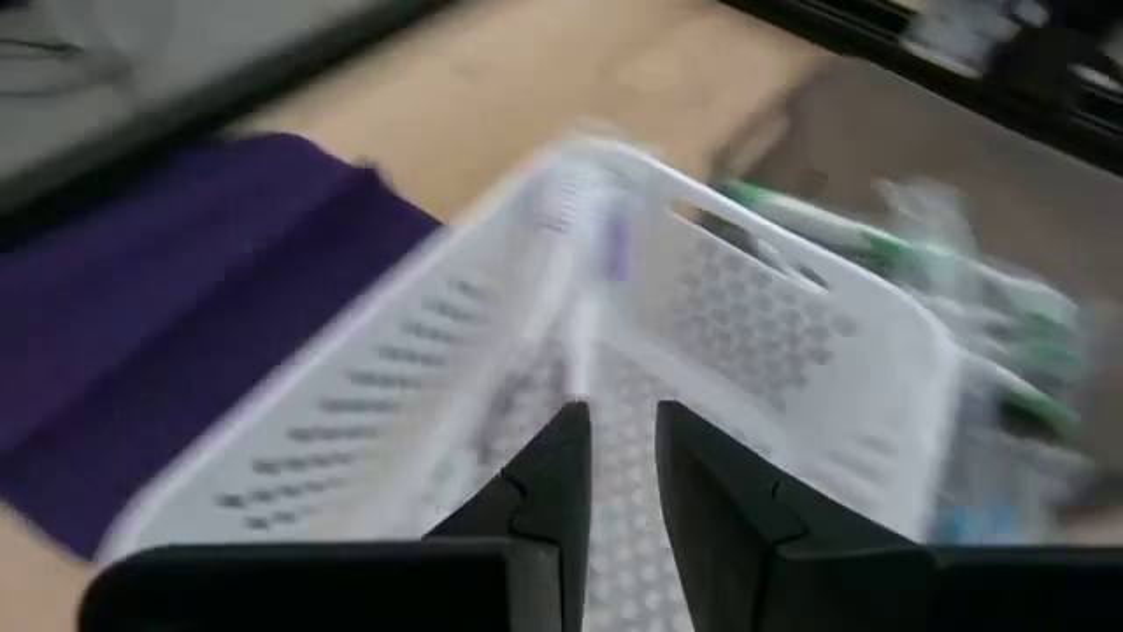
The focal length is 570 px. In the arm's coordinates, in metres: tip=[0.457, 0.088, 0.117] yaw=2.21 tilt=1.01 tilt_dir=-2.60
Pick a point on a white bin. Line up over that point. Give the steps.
White bin: pixel (772, 334)
Where the gripper would land: (546, 569)
Offset right in the image ≈ 0.079 m
Offset up in the image ≈ 0.076 m
Image right, in the arm's axes = (cos(yaw), sin(yaw)) = (cos(2.21), sin(2.21)) = (-0.597, 0.803)
Image up, in the arm's axes = (-sin(yaw), cos(yaw)) = (-0.803, -0.597)
Move = offset right × image right + offset up × image up = 0.079 × (-0.597, 0.803) + 0.076 × (-0.803, -0.597) = (-0.108, 0.018) m
Goal = tip + move = (0.457, 0.088) + (-0.108, 0.018) = (0.349, 0.106) m
Length of the move = √((-0.108)² + 0.018²) = 0.109 m
Lined up before moving (within 0.02 m)? 0.109 ≥ 0.02, so no
